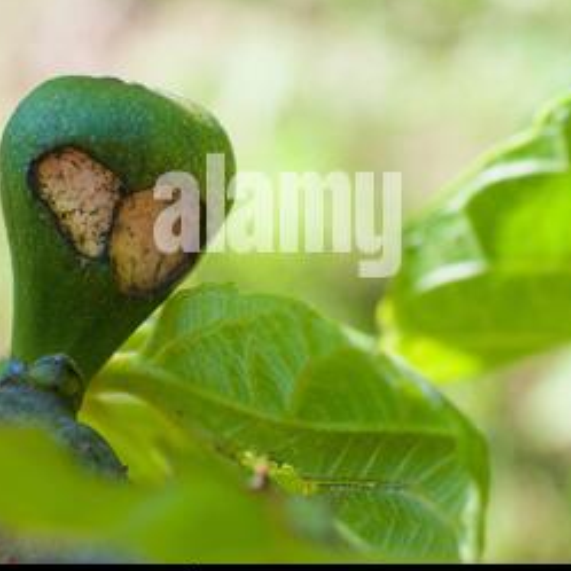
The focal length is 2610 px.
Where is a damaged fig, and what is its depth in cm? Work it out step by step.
Location: (99, 212)
Edges: (60, 352), (136, 85)
Apparent size = sqrt((136 - 60)**2 + (352 - 85)**2) = 278 px
Real size ~ 5.0 cm
Distance = focal length * real size / apparent size = 2610 * 5.0 / 278 = 46.9 cm
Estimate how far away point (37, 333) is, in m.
0.474
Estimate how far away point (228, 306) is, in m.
0.493
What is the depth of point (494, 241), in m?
0.633
